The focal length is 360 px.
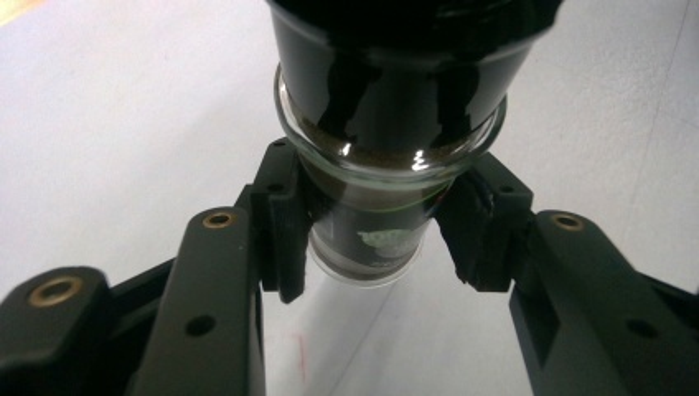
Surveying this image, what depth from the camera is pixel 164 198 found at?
18.5 cm

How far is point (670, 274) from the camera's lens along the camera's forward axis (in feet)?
0.60

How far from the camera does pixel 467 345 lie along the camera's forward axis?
0.16 meters

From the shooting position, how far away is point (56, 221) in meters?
0.17

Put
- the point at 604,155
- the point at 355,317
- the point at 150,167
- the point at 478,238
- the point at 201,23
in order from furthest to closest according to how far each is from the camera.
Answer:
the point at 201,23 > the point at 604,155 > the point at 150,167 > the point at 355,317 > the point at 478,238

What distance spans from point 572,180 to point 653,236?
1.93 inches

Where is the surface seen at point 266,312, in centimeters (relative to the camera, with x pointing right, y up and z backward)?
(-3.8, -5.2, -16.1)

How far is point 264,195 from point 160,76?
0.19 meters

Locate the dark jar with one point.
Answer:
(388, 124)

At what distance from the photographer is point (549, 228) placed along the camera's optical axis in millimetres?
68

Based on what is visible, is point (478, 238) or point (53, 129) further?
point (53, 129)

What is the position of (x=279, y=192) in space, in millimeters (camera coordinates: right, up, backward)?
(-15, 1, -76)

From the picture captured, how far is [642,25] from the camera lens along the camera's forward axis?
10.81 inches

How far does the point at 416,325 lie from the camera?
0.16 m

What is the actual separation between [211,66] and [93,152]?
0.09 m

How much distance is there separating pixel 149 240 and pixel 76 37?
15.8 centimetres

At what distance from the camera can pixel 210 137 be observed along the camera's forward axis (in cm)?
20.3

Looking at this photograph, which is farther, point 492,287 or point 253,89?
point 253,89
